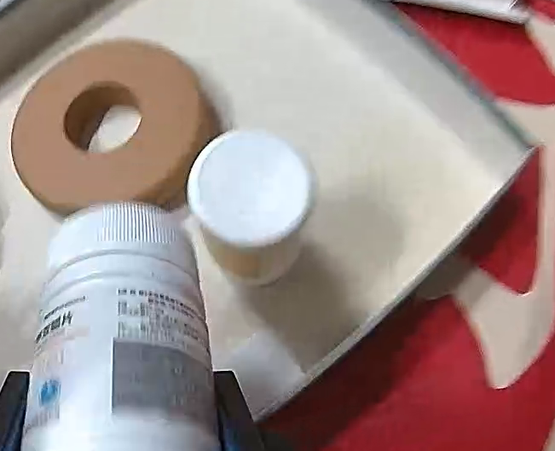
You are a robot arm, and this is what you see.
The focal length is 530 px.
Which one is farther, camera-wise: the point at column 122, row 233 or the point at column 172, row 66?
the point at column 172, row 66

Given 100 mm, is the point at column 228, row 279 nearer the camera than that? True or false?
false

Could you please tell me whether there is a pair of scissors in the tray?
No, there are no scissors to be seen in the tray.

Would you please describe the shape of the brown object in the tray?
It is a thick, round ring with a hole through its middle.

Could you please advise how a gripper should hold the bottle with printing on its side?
Please grip it gently but firmly around its sides, so that it doesn't slip or get crushed.

The point at column 241, row 376 is how far from the camera in mm?
roughly 182 mm

